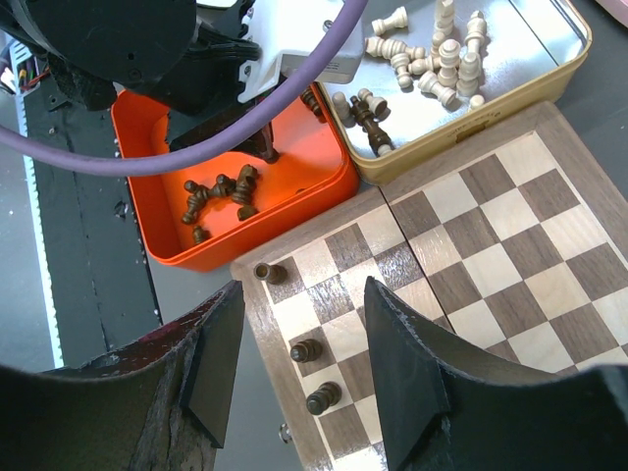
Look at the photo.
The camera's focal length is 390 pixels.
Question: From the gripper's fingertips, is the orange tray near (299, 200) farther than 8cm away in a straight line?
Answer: Yep

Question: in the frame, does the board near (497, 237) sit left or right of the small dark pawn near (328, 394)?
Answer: Right

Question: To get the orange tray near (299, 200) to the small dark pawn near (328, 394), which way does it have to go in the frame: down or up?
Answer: Down

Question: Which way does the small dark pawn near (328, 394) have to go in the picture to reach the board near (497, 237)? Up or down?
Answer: Up

